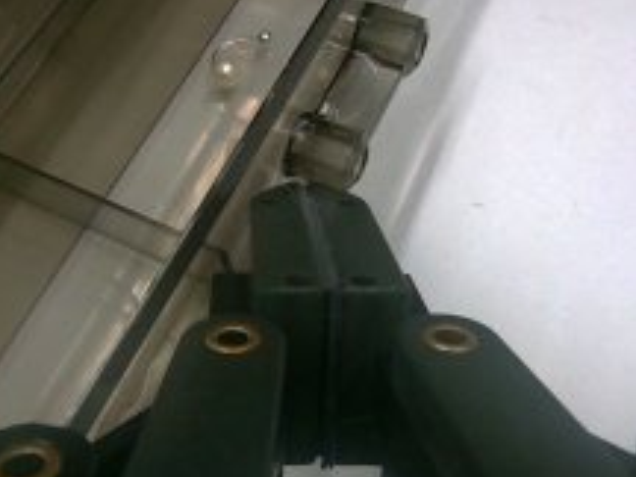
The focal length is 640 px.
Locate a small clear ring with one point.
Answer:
(231, 63)

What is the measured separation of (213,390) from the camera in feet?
0.206

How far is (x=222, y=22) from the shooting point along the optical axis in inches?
5.52

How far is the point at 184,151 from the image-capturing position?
12.7cm

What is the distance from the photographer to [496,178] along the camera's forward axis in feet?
0.396

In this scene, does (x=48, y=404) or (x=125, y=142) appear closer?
(x=48, y=404)

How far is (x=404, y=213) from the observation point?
118 mm

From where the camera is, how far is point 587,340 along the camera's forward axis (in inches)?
4.20

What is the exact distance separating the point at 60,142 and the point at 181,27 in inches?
1.46

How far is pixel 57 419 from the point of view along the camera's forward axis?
0.328 ft

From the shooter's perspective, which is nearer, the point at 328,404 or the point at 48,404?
the point at 328,404

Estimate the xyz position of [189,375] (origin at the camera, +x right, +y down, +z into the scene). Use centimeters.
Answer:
(-1.3, 1.4, 6.5)

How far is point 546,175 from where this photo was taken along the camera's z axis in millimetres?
120

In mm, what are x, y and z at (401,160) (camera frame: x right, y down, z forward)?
(15, -15, 123)

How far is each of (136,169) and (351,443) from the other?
7.3 centimetres

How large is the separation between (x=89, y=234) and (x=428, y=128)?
68mm

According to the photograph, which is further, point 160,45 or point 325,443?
point 160,45
